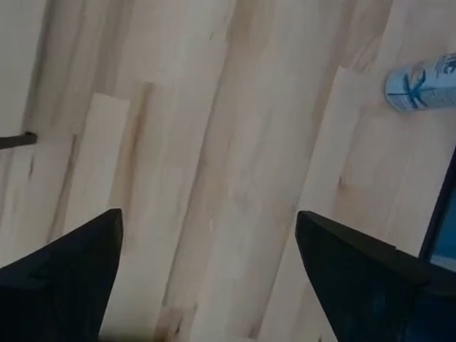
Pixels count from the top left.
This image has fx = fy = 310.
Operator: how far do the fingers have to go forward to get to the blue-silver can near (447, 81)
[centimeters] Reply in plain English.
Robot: Counting only the direction the gripper points, the blue-silver can near (447, 81) is ahead of the jaw tips by 22.1 cm.
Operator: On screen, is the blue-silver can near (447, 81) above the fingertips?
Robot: Yes.
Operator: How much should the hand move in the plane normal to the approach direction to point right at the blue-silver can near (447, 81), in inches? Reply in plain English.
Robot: In gripper coordinates, pointing the fingers straight at the blue-silver can near (447, 81) calls for a shift of 9.7 in to the right and 1.5 in up.
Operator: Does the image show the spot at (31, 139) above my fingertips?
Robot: Yes.
